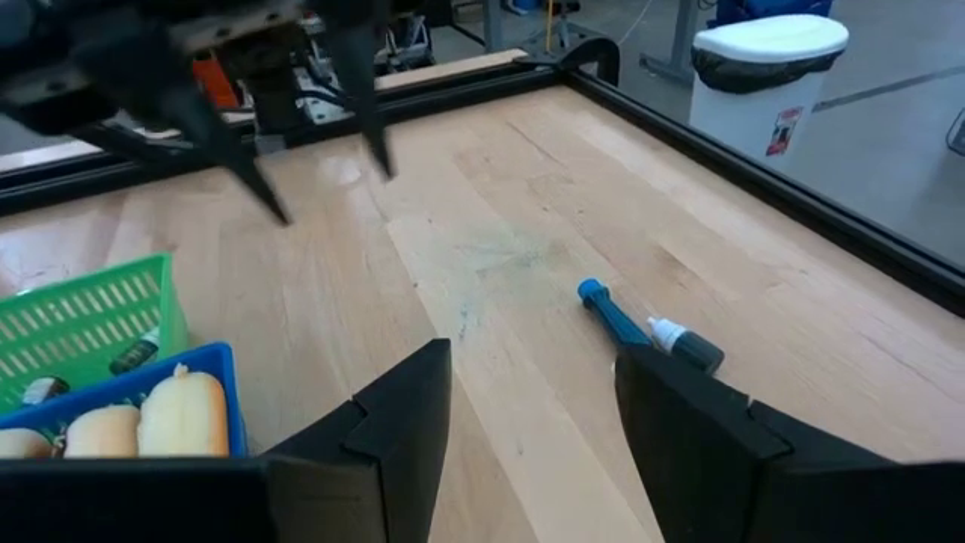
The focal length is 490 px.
The straight-line distance between the gripper tips and the blue marker pen at [609, 314] is 0.209m.
